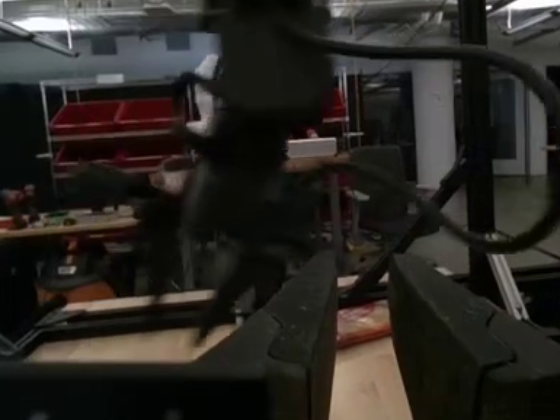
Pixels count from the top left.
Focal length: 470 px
- Depth reading at the spot at (96, 304)? Tell me briefly.
- Approximately 0.89 meters.
- How far away does the spot at (386, 282) sit from the point where this was shot? Tell me briefly.
- Maybe 0.80 meters.
- I'm trying to tell which is farther from the camera, the spot at (63, 130) or the spot at (540, 41). Answer in a sentence.
- My answer is the spot at (540, 41).
- what depth is the spot at (409, 128) at
Tell me briefly.
- Looks like 4.64 meters.
- For this image, is the spot at (80, 281) less than 5 meters away from the camera? Reply YES or NO.
- YES.
